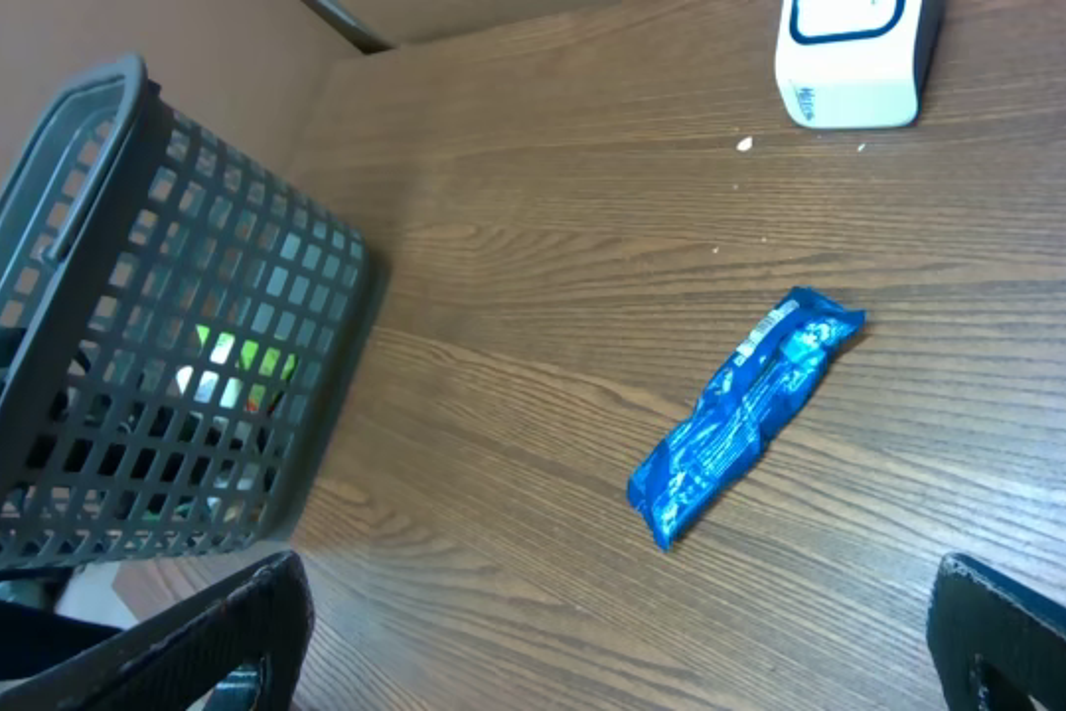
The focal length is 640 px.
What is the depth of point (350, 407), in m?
0.68
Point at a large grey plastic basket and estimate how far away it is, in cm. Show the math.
Position in the image: (180, 277)
Endpoints: (182, 117), (182, 553)
Span in pixels = 553 - 117 = 436 px
Actual span ~ 38.3 cm
Depth = focal length * actual span / span in pixels = 640 * 38.3 / 436 = 56.2 cm
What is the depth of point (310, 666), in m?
0.59
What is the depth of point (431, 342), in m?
0.64
